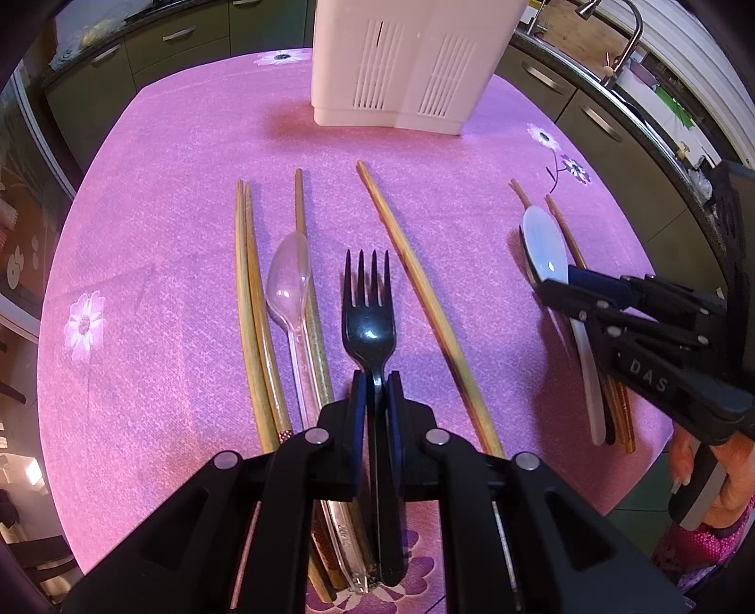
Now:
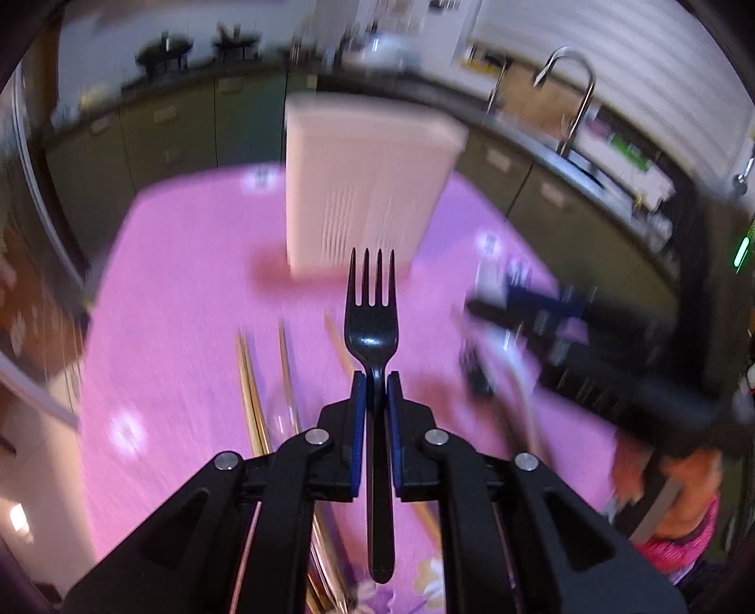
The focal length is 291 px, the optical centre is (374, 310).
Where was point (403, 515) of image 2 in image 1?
hidden
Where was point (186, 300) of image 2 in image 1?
[180, 160]
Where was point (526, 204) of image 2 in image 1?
[569, 125]
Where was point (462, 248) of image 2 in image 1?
[516, 133]
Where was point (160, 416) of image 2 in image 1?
[125, 298]
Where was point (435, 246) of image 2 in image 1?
[487, 124]
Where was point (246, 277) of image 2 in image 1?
[258, 131]
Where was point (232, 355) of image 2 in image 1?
[229, 210]
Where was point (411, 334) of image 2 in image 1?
[468, 199]
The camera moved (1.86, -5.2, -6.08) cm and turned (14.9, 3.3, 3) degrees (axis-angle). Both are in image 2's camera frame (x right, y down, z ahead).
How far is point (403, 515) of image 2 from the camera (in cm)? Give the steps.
In image 1: hidden, so can't triangulate
Depth by eye ~ 16.9 cm
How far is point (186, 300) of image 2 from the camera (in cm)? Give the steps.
In image 1: (180, 160)
Lens distortion: too large to triangulate
Depth by eye ~ 23.7 cm
